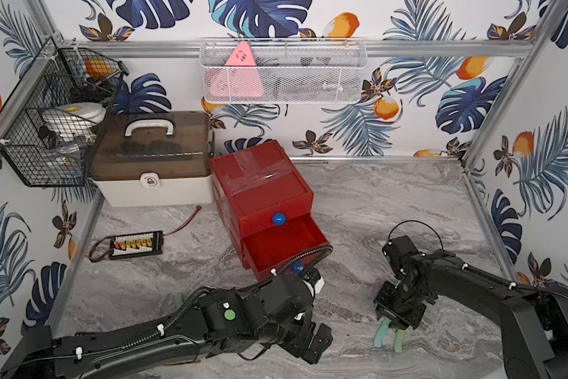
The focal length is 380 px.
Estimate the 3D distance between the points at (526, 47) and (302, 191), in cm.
68.5
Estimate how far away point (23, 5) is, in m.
0.850
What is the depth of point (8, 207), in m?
0.793
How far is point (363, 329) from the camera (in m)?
0.893
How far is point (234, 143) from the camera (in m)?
1.239
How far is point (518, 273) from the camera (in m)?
1.033
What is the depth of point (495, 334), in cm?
88.4
